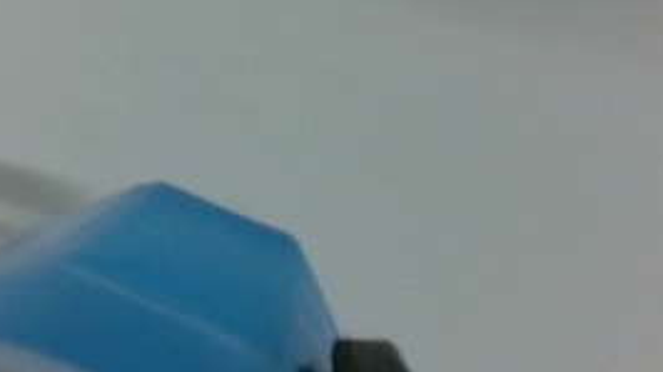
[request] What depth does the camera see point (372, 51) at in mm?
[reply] 222 mm.
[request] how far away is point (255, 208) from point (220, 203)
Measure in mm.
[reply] 7 mm.
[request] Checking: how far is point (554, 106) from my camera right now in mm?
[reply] 219 mm.
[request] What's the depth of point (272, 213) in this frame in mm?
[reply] 225 mm.
